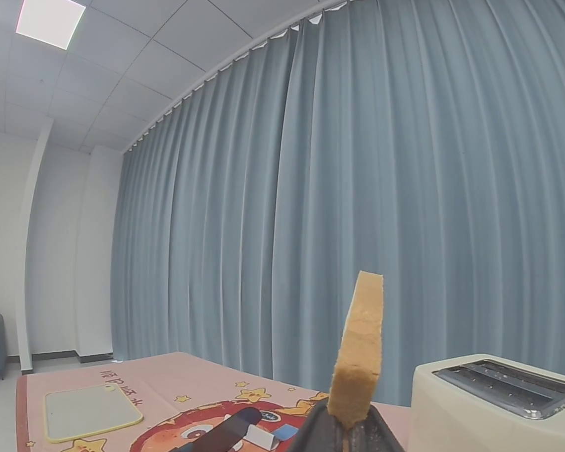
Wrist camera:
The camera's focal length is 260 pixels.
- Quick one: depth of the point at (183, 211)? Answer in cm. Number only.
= 205
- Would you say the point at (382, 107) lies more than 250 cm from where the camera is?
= No
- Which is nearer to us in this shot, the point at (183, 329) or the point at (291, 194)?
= point at (291, 194)
